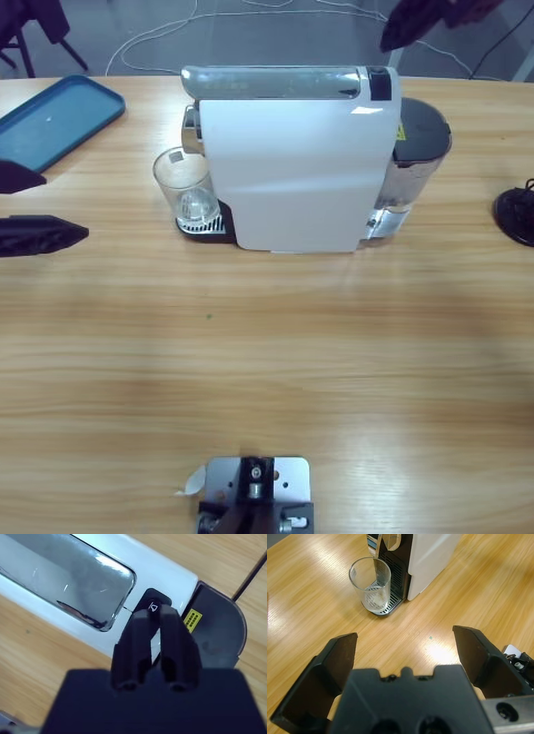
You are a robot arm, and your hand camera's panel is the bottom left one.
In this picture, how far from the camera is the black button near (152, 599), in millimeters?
139 mm
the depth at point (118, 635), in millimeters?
149 mm
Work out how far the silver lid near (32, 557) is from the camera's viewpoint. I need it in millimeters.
147 mm
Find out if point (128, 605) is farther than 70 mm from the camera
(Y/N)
Y
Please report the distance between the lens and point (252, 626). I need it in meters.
0.337 m
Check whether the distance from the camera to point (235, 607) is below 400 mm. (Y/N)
Y
